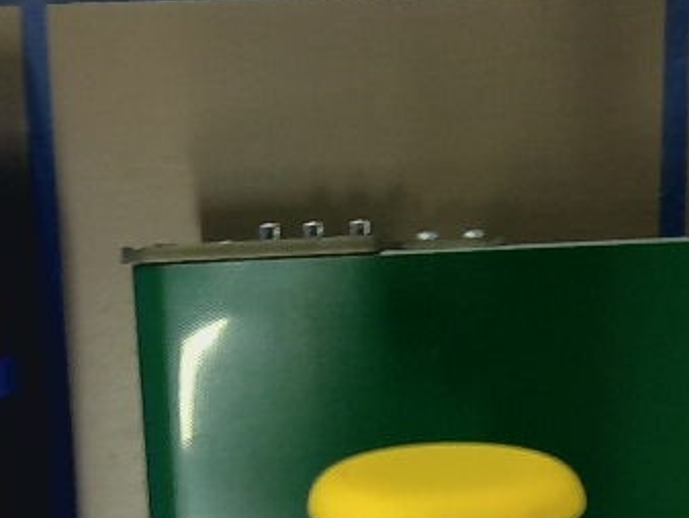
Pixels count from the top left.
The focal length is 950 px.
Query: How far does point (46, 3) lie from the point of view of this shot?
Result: Approx. 36.8 centimetres
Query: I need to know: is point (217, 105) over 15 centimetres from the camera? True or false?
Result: True
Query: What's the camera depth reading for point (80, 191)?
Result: Approx. 37.0 centimetres
